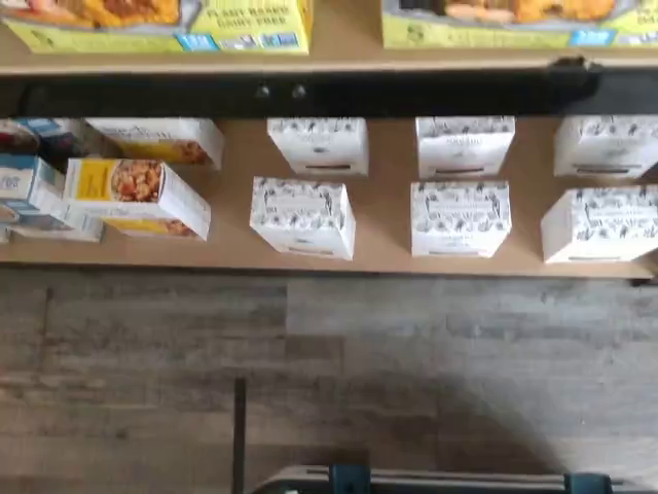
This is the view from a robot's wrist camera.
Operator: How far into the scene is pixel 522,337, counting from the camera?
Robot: 99.1 cm
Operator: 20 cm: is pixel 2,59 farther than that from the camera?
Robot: Yes
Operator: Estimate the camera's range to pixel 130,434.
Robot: 103.7 cm
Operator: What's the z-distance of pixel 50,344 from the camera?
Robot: 108.4 cm
